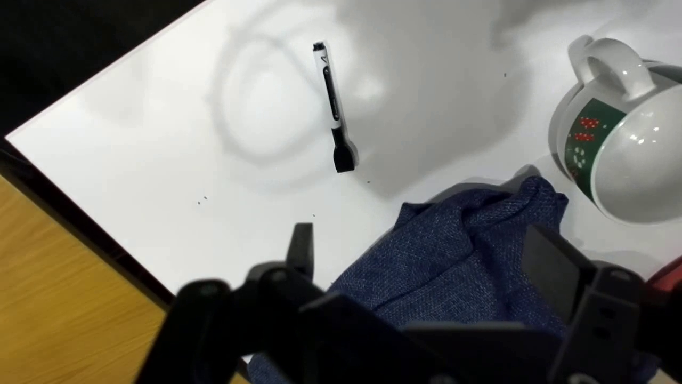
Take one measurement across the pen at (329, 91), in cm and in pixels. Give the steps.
Actual size ≈ 12.2 cm
Endpoints: (319, 42), (346, 171)
Size in the image = √((346 - 319)² + (171 - 42)²) = 132 px
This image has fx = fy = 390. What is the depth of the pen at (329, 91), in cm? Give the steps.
Depth = focal length × actual size / size in the image = 390 × 12.2 / 132 = 36.0 cm
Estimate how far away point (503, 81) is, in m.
0.35
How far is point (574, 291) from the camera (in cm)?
12.6
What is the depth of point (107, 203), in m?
0.40
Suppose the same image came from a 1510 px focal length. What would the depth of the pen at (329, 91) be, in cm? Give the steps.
Depth = focal length × actual size / size in the image = 1510 × 12.2 / 132 = 139.6 cm
